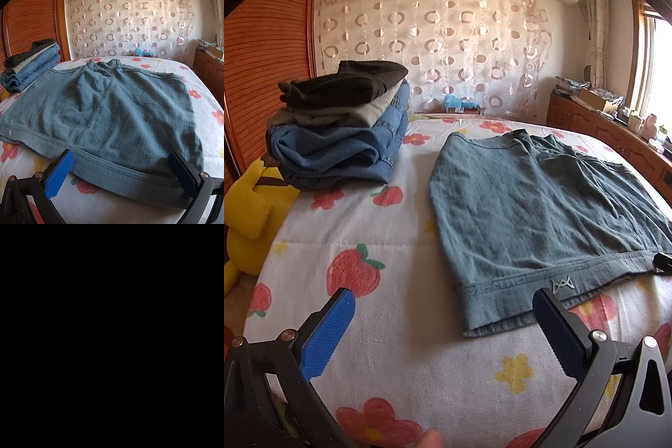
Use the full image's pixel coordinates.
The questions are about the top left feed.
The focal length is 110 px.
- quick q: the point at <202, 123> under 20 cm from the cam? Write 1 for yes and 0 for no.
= 1
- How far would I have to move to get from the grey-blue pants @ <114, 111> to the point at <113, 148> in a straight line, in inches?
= 2.3
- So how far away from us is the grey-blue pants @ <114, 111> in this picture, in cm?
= 16.3
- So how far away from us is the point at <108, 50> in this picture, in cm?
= 195.1
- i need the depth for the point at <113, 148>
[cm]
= 12.1
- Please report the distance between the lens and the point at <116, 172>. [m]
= 0.099
